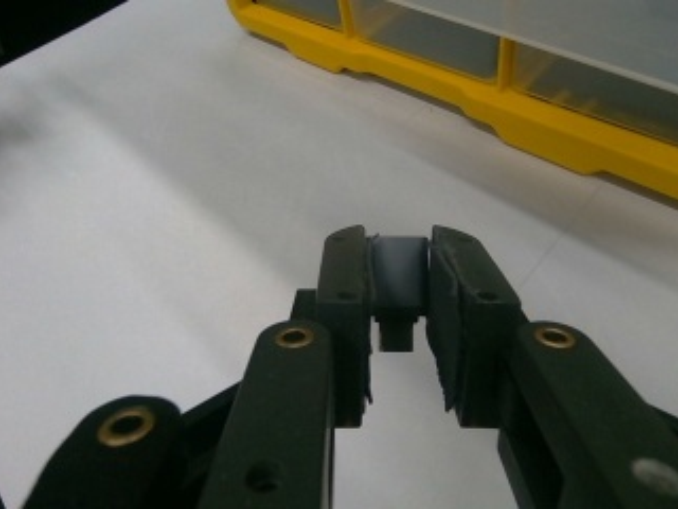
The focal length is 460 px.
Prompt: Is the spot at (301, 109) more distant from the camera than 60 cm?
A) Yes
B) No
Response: B

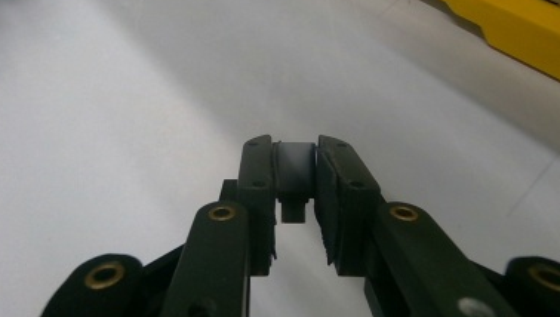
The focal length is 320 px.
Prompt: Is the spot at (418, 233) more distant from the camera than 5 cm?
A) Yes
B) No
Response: A

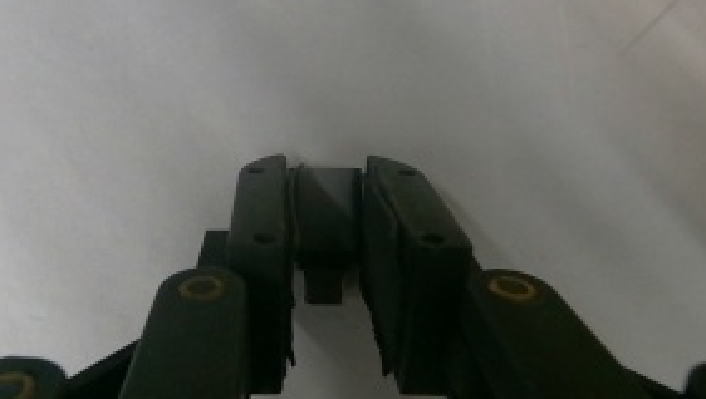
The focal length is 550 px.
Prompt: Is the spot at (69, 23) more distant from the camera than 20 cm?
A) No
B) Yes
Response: A

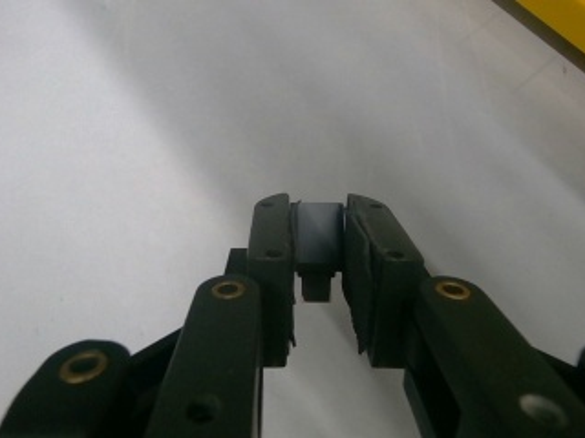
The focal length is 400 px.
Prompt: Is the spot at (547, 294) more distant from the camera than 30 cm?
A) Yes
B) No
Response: B

